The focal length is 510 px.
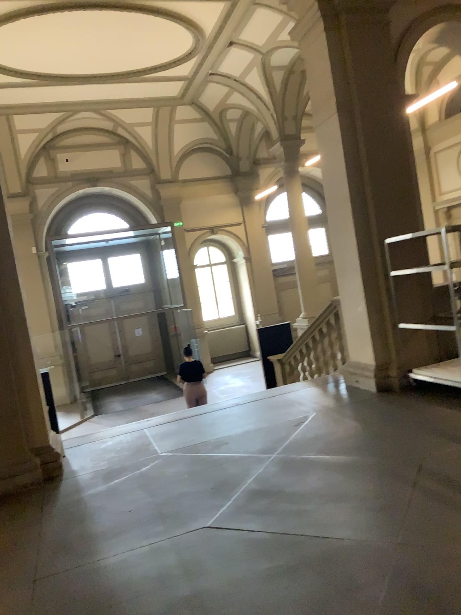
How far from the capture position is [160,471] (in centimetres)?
424

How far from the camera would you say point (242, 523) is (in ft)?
10.2

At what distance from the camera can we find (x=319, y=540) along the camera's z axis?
9.14ft

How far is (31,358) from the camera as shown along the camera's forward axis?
4.72 metres

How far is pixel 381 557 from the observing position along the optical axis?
100 inches

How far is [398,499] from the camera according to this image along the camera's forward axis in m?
3.10

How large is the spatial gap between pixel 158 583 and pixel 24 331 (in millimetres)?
2785

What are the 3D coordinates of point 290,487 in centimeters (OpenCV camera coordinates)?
(41, 125, 352)

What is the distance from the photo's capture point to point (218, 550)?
285 cm

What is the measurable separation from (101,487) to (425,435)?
261 centimetres

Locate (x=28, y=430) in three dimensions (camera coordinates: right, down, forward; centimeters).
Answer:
(-179, 109, 451)

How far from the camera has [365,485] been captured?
337cm

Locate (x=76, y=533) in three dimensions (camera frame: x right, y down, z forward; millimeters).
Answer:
(-1012, 1490, 3350)

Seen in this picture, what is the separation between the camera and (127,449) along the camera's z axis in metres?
4.97
